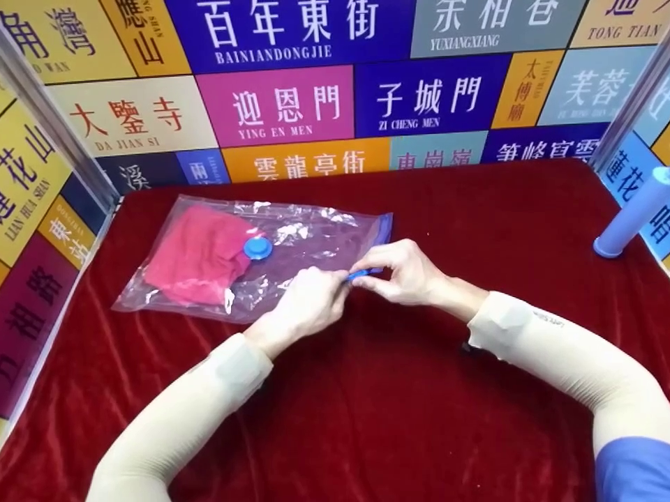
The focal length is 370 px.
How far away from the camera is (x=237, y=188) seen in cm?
88.6

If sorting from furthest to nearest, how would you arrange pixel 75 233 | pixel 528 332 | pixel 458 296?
pixel 75 233 → pixel 458 296 → pixel 528 332

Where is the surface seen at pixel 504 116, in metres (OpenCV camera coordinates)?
(0.376, -0.298, 0.808)

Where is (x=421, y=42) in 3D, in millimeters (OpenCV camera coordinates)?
(160, -385, 682)

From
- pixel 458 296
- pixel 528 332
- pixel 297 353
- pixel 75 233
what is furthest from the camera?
pixel 75 233

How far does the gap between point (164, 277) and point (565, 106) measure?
90.7 centimetres

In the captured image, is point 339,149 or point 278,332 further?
point 339,149

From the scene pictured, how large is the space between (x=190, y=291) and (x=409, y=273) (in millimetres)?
405

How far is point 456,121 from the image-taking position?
815mm

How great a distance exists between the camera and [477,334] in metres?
0.493

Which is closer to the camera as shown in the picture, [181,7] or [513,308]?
[513,308]

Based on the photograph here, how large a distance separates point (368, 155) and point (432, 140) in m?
0.150

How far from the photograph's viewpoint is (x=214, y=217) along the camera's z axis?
788 millimetres

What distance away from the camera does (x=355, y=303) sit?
67.5 centimetres

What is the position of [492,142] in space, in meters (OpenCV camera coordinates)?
(0.373, -0.256, 0.863)

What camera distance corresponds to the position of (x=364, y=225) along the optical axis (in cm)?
77.3

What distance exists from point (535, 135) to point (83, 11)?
92.5cm

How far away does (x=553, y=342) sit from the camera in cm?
43.2

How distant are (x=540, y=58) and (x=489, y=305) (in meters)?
0.546

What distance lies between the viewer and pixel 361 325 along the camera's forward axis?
2.110 feet

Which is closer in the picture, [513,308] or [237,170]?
[513,308]

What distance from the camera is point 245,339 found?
486 mm

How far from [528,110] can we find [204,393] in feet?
2.734
